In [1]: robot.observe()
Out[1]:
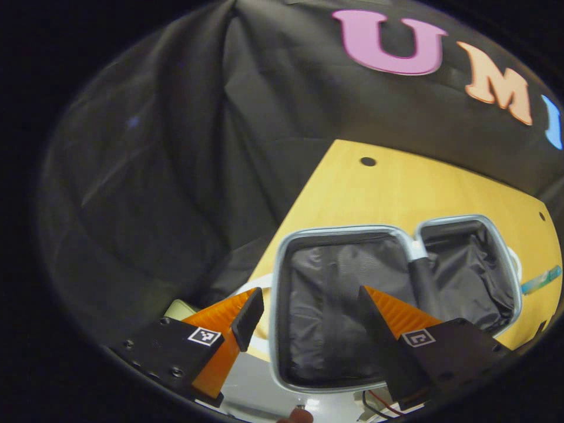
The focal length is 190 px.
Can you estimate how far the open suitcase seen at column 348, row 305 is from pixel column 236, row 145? Estimated: 71.7 centimeters.
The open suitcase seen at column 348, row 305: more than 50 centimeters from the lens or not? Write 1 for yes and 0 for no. 0
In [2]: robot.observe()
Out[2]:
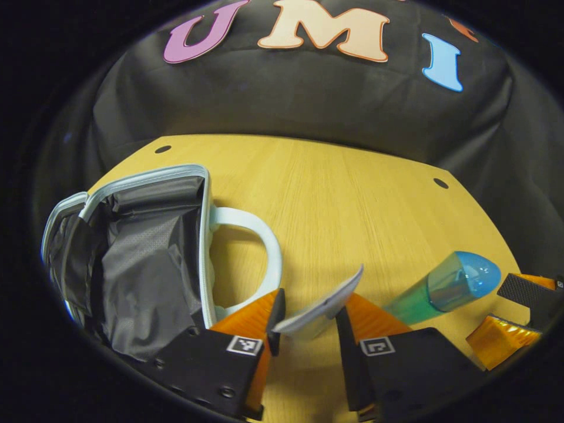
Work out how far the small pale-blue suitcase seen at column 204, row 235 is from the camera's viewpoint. I'd say 16.2 centimeters.
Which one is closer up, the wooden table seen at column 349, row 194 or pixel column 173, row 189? It's pixel column 173, row 189.
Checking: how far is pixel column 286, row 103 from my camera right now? It's 42.8 centimeters away.
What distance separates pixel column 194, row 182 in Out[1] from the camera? That's 62.3 centimeters.
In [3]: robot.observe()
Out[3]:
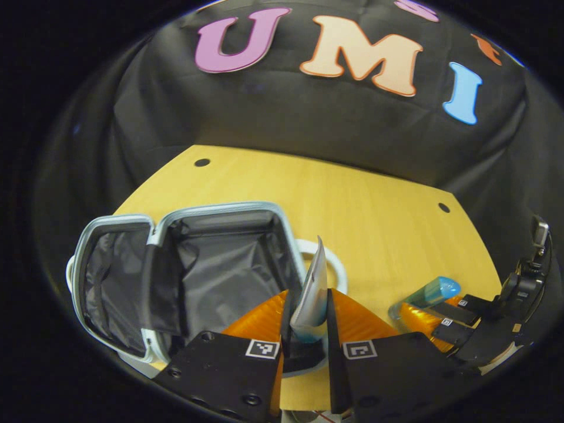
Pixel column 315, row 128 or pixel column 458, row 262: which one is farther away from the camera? pixel column 315, row 128
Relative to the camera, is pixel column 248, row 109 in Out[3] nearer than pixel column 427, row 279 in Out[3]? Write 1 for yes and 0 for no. 0
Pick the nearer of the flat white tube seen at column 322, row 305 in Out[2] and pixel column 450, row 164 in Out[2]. The flat white tube seen at column 322, row 305 in Out[2] is closer to the camera.
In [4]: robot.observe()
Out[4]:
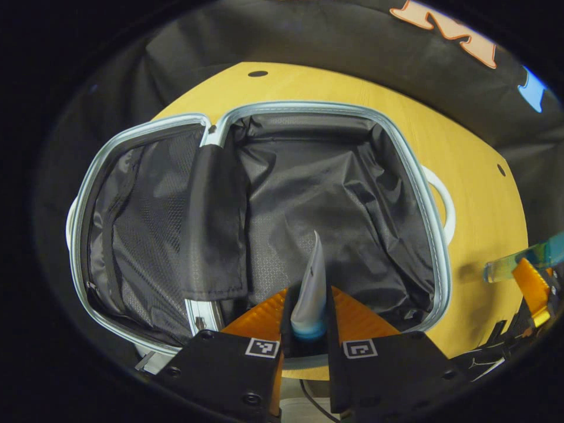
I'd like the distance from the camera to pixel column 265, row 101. About 19.3 centimeters from the camera.
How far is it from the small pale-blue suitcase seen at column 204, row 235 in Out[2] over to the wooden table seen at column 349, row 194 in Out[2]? It's about 25.9 centimeters.
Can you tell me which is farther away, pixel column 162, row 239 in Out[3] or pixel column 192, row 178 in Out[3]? Pixel column 192, row 178 in Out[3] is further.
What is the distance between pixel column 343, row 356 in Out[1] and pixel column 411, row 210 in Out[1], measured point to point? Close to 37.3 centimeters.
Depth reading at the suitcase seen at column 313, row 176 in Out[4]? It's 22.9 centimeters away.
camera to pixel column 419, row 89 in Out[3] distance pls 32.3 centimeters.
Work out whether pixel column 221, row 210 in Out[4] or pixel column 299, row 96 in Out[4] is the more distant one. Looks like pixel column 299, row 96 in Out[4].
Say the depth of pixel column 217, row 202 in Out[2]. 29.3 centimeters.
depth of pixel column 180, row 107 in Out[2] It's about 45.3 centimeters away.
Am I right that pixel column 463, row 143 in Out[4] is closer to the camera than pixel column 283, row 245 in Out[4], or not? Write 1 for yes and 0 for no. 0
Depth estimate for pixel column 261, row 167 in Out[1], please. About 81.5 centimeters from the camera.
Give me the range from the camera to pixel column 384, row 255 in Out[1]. 25.6 centimeters from the camera.
